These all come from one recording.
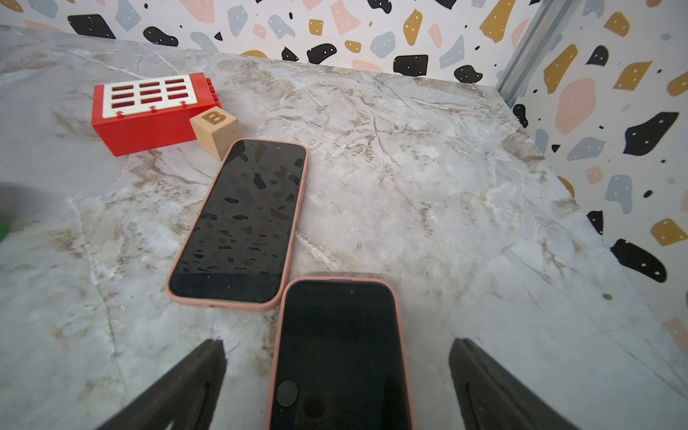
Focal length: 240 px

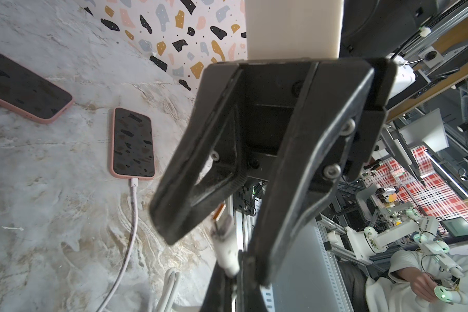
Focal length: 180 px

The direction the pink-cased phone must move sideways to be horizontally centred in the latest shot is right.
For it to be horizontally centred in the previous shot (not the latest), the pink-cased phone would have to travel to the right.
